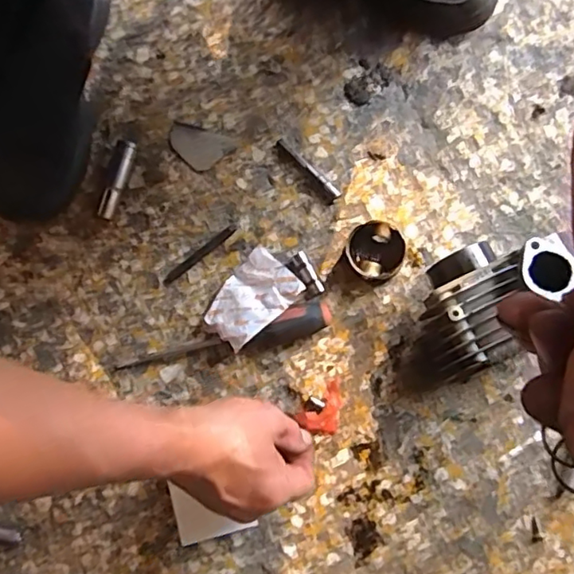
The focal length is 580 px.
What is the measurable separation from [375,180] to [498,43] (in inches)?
7.33

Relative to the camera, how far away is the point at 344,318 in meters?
0.53

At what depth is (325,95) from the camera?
55.3cm

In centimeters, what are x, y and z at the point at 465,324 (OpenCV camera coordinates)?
(13.8, 2.7, 43.6)

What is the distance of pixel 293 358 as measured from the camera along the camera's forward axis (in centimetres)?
53.0

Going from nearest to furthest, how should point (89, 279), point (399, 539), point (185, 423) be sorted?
point (185, 423)
point (399, 539)
point (89, 279)

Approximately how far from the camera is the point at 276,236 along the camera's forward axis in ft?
1.78

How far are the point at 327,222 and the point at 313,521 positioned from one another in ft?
0.87

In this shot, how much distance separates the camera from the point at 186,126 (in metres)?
0.56

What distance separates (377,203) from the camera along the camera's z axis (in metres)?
0.54

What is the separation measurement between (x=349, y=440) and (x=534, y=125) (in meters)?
0.34

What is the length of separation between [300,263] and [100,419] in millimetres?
236

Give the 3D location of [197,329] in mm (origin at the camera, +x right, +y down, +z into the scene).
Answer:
(-81, 37, 540)

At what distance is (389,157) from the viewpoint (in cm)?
54.1

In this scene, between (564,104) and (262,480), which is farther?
(564,104)

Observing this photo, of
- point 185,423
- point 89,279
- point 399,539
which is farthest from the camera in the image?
point 89,279

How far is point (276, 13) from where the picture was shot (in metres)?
0.57

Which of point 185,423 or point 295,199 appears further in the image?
point 295,199

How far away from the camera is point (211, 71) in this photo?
566 millimetres

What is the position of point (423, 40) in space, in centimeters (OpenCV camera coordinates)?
(13.6, -24.6, 54.6)

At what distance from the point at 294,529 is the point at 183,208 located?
1.002ft

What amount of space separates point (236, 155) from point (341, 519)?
34.4cm

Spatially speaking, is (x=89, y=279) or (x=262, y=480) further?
(x=89, y=279)
